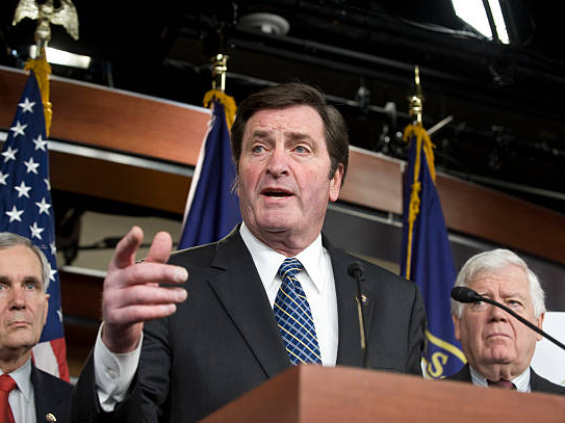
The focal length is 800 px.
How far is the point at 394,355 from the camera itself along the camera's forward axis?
177cm

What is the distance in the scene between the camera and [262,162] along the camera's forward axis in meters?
2.00

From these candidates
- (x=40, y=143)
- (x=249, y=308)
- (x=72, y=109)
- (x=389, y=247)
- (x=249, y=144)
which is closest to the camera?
(x=249, y=308)

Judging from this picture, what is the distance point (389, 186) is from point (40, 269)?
272 cm

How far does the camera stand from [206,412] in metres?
1.58

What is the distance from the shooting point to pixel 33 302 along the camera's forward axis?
256 centimetres

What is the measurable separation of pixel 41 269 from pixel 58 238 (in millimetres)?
3128

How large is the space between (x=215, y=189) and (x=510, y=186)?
4.27 meters

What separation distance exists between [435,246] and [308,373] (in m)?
3.24

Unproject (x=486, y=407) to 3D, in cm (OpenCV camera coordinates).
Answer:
(26, 25, 101)

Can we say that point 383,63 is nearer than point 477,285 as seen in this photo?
No

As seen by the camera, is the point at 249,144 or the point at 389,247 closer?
the point at 249,144

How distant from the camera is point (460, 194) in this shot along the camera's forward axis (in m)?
5.24

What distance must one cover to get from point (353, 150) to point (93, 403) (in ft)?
11.8

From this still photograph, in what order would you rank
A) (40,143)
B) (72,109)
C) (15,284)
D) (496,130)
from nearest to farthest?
(15,284), (40,143), (72,109), (496,130)

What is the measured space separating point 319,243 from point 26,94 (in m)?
2.11

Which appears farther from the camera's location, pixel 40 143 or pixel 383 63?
pixel 383 63

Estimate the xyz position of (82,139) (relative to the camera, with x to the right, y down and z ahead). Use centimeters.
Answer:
(-105, -38, 422)

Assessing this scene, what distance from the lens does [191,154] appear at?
4369 millimetres

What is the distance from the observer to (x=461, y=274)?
8.92 feet

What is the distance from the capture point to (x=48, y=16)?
3675mm

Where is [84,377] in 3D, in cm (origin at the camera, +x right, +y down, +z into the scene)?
(-34, 29, 139)

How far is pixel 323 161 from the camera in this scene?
206cm
